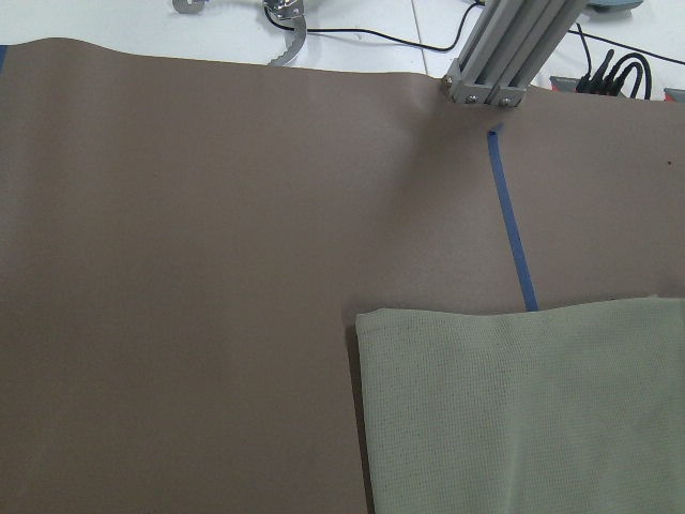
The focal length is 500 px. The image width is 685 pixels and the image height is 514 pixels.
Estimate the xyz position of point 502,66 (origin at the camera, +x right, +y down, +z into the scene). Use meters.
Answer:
(0.131, -0.159, 0.410)

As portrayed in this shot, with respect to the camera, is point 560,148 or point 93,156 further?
point 560,148

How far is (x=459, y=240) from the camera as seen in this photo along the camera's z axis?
1.273ft

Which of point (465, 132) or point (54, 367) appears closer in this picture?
point (54, 367)

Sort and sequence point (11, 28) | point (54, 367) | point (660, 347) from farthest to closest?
point (11, 28)
point (660, 347)
point (54, 367)

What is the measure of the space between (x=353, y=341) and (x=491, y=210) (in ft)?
0.538

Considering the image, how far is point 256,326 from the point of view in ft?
1.078

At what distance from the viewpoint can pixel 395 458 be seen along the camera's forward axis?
0.307 meters

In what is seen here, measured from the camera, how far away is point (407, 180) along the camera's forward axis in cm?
40.2

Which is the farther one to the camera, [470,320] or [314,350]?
[470,320]

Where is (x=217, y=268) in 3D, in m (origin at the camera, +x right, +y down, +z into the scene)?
(-0.085, 0.006, 0.340)

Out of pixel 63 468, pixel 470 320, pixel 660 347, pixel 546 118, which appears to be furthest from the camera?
pixel 546 118

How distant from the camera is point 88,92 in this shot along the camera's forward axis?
1.239 feet

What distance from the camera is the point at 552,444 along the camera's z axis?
0.331 metres

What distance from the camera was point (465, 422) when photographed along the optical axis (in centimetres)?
32.6

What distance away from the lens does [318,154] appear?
0.395m

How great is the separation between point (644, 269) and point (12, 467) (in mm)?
467

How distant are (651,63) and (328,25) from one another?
45.9 cm

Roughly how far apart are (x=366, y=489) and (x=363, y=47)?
502mm

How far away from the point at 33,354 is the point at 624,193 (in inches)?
18.70

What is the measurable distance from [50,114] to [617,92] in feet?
1.959

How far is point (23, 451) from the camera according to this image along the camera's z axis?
273 millimetres

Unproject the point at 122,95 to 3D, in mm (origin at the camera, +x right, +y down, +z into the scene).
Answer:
(-170, -126, 382)
